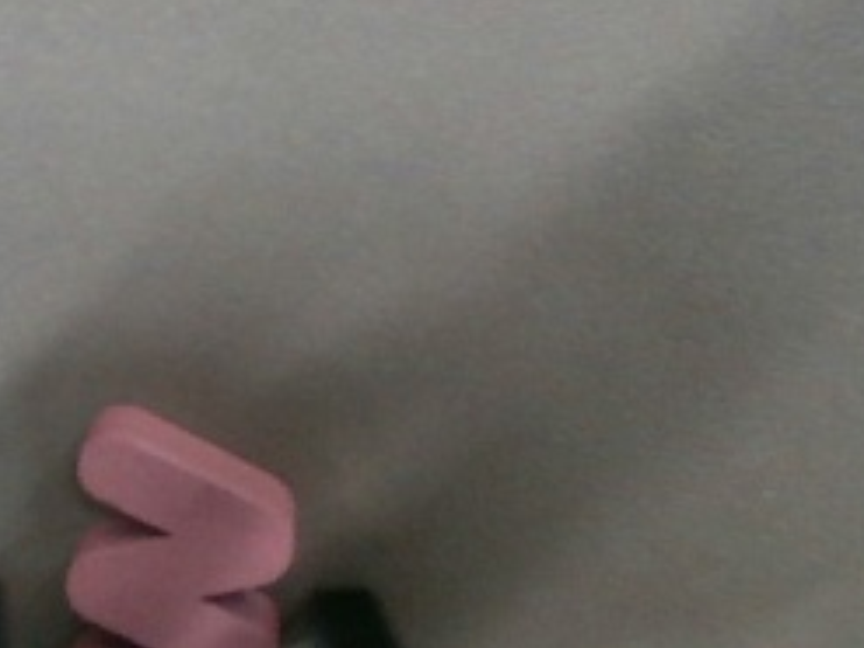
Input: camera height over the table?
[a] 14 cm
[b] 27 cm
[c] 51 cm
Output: a
